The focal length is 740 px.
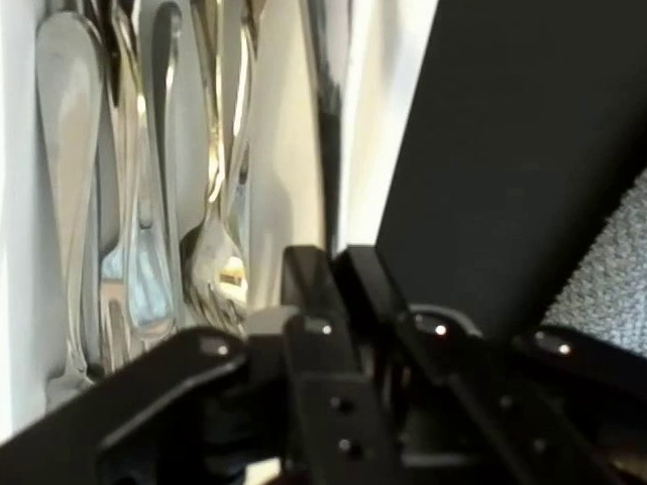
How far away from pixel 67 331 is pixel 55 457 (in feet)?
0.471

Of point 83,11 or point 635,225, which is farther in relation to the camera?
point 635,225

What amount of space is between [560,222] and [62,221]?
0.548ft

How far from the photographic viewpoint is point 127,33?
19.0cm

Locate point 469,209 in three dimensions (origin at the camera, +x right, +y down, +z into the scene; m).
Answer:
(0.047, -0.011, 0.258)

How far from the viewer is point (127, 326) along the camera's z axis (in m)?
0.228

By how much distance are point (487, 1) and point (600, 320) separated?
119 mm

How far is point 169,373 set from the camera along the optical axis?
111 mm

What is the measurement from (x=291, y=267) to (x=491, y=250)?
128mm

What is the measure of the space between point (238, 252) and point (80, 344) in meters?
0.060

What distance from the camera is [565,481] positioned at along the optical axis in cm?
8.8

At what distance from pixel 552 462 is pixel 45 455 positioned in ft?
0.202

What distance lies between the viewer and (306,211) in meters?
0.217

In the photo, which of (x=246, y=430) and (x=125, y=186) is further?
(x=125, y=186)

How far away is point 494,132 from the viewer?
0.244 m

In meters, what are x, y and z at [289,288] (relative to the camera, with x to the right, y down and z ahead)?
(-0.007, 0.010, 0.153)

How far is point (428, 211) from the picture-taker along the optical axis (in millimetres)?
255

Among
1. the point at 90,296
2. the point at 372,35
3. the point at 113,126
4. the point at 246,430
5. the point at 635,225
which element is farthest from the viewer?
the point at 635,225

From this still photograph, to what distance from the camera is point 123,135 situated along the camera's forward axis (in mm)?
202

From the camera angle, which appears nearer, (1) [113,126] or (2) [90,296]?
(1) [113,126]

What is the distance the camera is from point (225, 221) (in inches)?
8.78

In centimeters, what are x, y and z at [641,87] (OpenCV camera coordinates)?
(9.6, -4.8, 24.7)

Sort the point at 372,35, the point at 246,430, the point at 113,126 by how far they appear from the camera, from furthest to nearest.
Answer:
the point at 113,126 → the point at 372,35 → the point at 246,430
